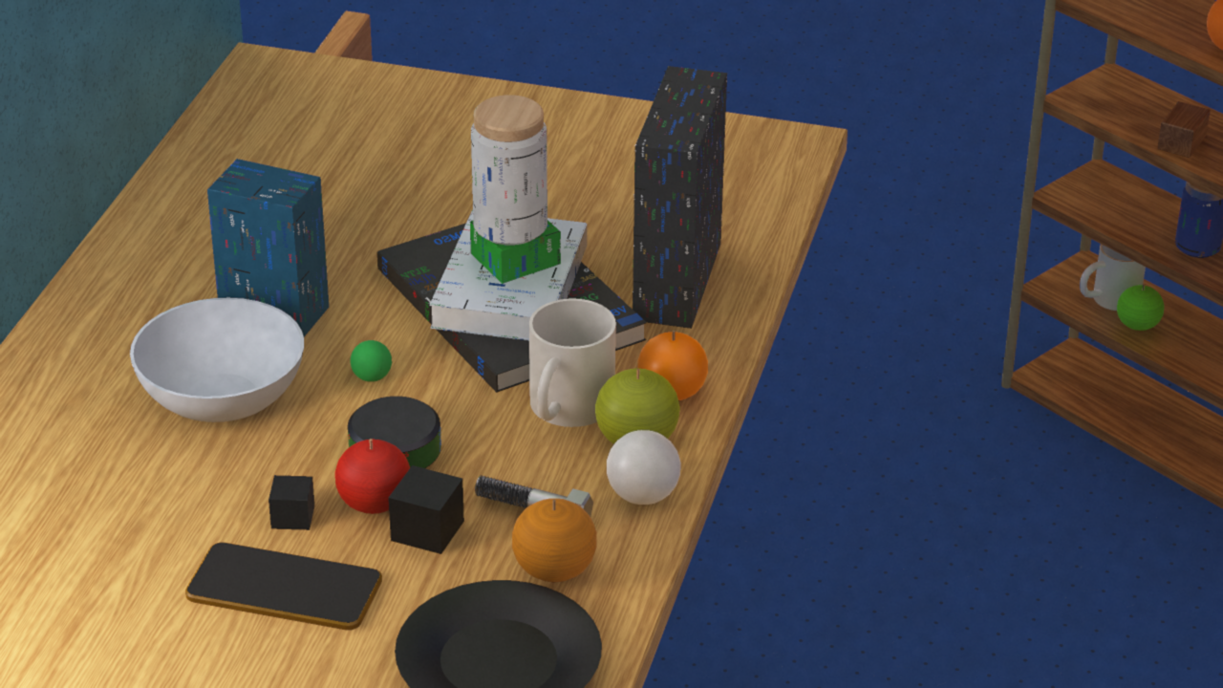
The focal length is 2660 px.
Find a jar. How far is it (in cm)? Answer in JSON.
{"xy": [509, 169], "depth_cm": 251.3}
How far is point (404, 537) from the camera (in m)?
2.336
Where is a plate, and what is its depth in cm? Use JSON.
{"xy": [499, 639], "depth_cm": 223.5}
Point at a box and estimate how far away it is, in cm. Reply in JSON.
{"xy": [678, 196], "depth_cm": 252.7}
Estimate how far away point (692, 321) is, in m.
2.608
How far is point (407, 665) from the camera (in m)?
2.193
